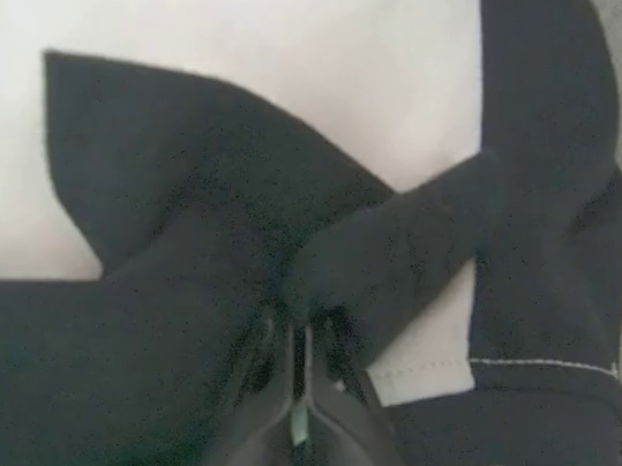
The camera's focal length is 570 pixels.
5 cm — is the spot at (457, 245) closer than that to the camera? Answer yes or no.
No
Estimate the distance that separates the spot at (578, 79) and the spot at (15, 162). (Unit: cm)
12.9 cm or so.
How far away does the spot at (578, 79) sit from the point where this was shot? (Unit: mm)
Maybe 142 mm.
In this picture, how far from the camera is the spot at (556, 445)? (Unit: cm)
10.9 cm, roughly.
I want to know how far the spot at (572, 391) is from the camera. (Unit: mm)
The spot at (572, 391) sits about 114 mm away.
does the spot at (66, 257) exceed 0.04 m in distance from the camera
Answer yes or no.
Yes
